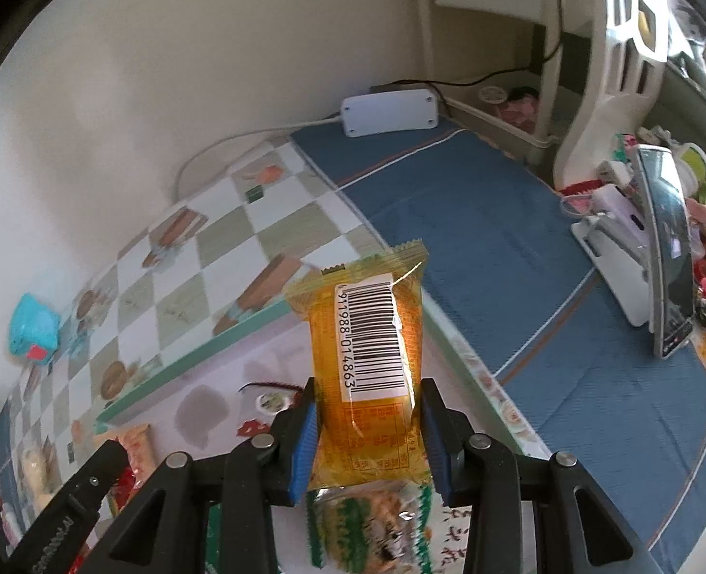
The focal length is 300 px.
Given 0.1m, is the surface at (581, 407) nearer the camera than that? No
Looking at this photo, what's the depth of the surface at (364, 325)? 11.0cm
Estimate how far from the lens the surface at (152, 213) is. 34.4cm
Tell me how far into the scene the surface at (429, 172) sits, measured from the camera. 28.3cm
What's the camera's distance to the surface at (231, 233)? 28.7cm
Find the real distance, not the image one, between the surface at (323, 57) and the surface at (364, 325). 40.1cm
